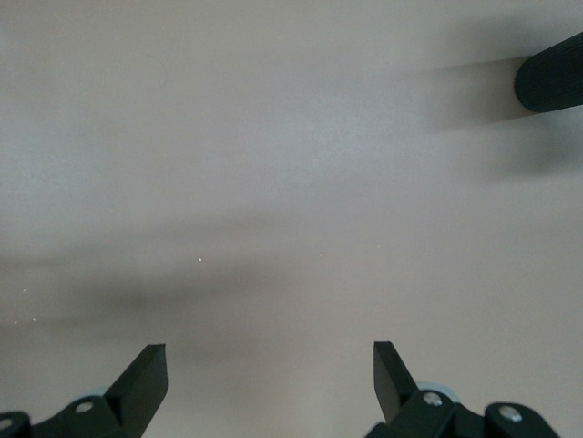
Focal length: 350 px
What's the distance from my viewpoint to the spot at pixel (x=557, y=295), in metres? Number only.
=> 0.630
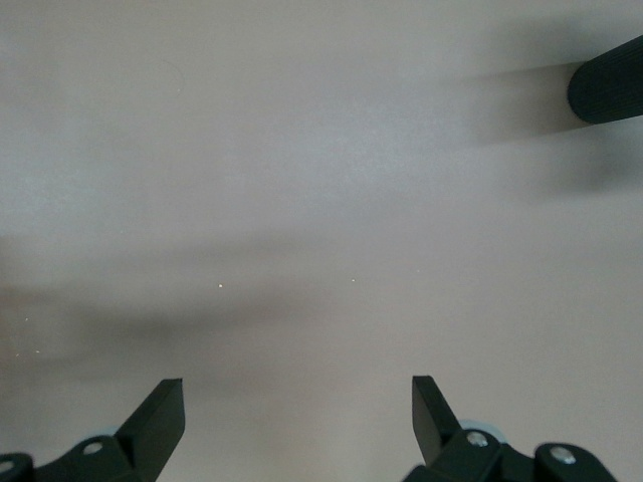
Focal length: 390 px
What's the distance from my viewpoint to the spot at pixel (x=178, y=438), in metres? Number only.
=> 0.157
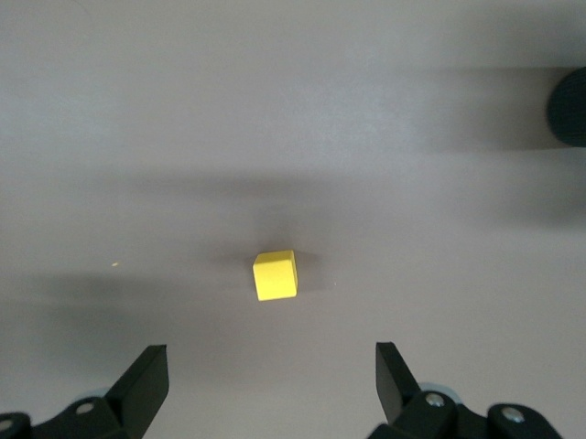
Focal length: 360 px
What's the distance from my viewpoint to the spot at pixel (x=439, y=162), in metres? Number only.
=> 0.452
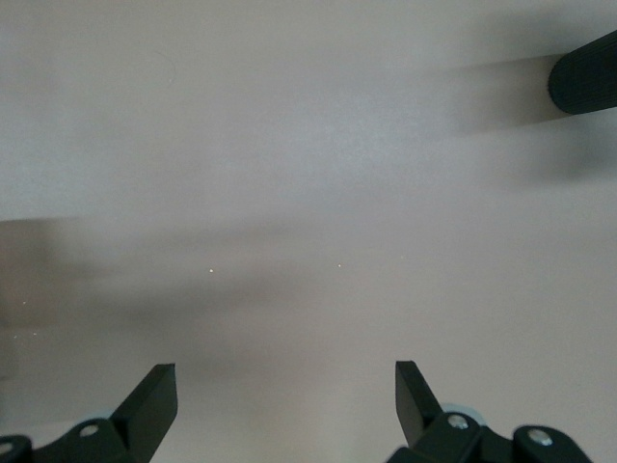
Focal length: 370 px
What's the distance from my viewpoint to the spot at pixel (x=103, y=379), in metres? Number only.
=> 0.628
